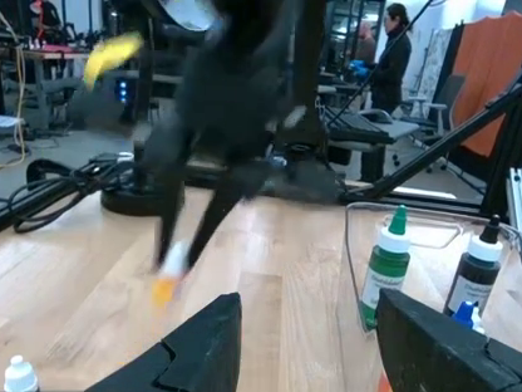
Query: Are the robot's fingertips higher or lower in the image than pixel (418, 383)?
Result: In the image, the robot's fingertips appear higher than pixel (418, 383).
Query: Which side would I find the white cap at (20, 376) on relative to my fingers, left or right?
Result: From what I can see, left.
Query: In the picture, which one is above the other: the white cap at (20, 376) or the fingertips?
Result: The fingertips appear above the white cap at (20, 376) in the picture.
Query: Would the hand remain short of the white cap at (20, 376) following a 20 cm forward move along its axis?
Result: Nope.
